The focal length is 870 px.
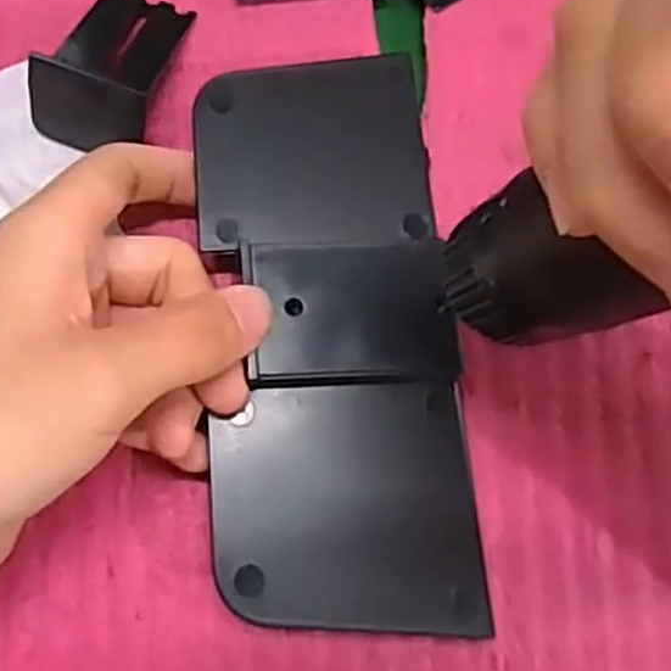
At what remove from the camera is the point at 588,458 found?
0.28m

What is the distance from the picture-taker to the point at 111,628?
25.1cm

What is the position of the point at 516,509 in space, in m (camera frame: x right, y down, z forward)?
(0.049, 0.047, 0.271)

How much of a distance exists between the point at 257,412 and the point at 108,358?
0.06m

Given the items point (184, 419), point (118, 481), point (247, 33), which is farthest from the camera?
point (247, 33)

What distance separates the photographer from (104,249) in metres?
0.23

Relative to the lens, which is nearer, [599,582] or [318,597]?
[318,597]

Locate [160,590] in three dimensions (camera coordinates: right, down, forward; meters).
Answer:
(-0.051, 0.070, 0.255)

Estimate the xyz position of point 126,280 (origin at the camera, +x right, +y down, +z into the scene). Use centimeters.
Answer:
(-5.9, -1.5, 23.7)

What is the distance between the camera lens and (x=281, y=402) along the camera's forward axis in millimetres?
247

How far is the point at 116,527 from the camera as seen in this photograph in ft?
0.84

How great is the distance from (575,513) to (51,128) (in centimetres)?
19.5

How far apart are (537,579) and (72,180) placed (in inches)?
6.65

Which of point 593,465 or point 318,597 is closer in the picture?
point 318,597

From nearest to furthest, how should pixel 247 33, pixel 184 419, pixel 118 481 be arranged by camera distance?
pixel 184 419 < pixel 118 481 < pixel 247 33

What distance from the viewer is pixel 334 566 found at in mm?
242

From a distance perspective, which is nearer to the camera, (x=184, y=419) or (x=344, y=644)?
(x=184, y=419)

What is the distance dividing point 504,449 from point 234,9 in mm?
166

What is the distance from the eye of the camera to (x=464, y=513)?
9.89 inches

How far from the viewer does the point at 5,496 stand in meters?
0.18

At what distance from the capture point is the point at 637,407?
280mm

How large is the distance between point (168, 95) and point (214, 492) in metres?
0.13

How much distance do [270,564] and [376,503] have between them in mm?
32
